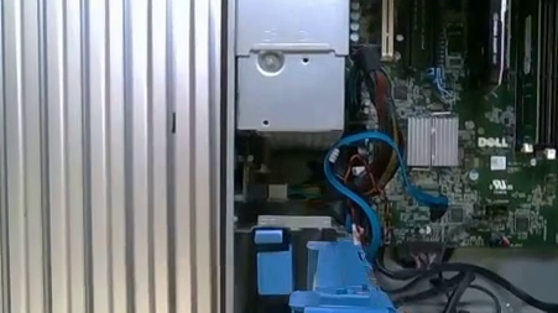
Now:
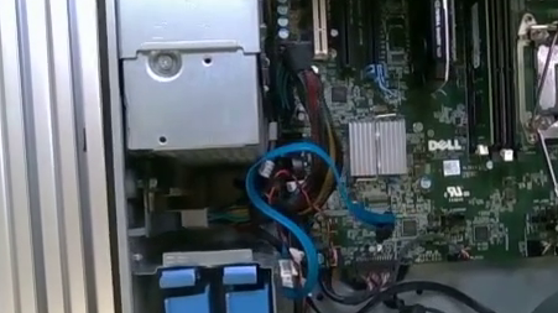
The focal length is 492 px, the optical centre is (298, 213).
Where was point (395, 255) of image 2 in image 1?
[442, 238]
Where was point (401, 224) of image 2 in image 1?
[449, 211]
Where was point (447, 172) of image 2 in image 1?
[493, 167]
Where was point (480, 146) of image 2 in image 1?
[526, 145]
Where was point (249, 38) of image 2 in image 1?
[340, 43]
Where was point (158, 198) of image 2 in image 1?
[251, 172]
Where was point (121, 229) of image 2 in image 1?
[230, 193]
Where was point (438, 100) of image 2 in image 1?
[490, 102]
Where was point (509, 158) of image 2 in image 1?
[551, 157]
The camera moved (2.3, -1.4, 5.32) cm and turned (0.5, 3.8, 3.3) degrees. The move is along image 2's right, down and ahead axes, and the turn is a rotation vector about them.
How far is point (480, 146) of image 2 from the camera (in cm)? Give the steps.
Match in image 1: (526, 145)
Lens distortion: small
Without the rotation = (526, 145) rotated by (-0.5, -3.8, -3.3) degrees = (483, 139)
Parallax in y = 139 - 146 = -7 px, too small to triangulate
Depth: about 36.5 cm
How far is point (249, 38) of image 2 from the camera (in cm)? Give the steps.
Match in image 1: (340, 43)
Lens distortion: small
Without the rotation = (340, 43) rotated by (-0.5, -3.8, -3.3) degrees = (298, 47)
Parallax in x = 298 - 249 = 49 px
Pixels from centre = 298 - 298 = 0 px
Depth = (focal length * move right - pixels from centre * move ahead) / parallax = (492 * 2.3 - 0 * 5.32) / 49 = (1131.6 - 0) / 49 = 1131.6 / 49 = 23.1 cm
